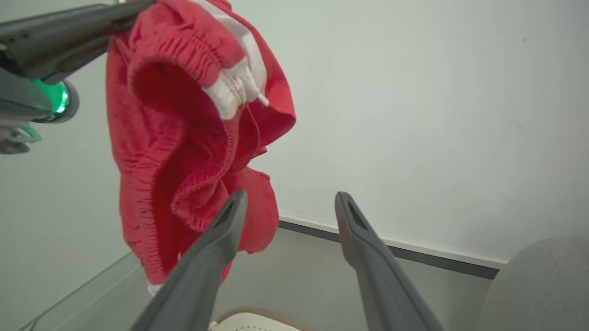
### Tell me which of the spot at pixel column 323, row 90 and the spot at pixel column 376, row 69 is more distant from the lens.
spot at pixel column 323, row 90

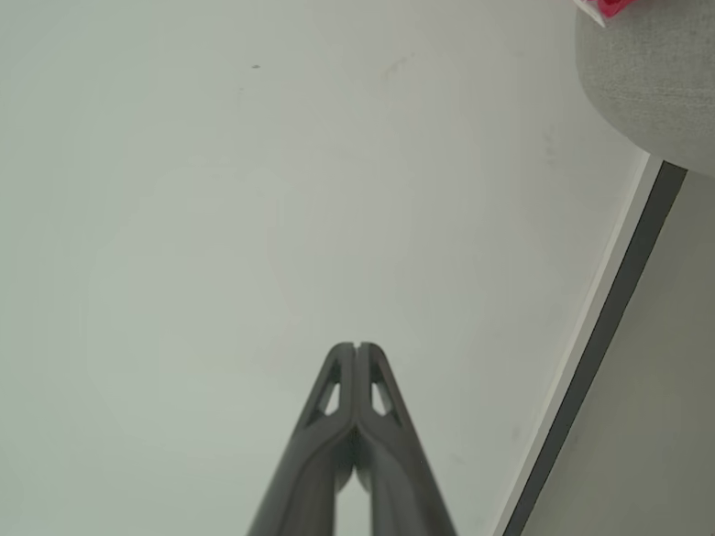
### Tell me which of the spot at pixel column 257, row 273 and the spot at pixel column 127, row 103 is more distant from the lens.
spot at pixel column 257, row 273

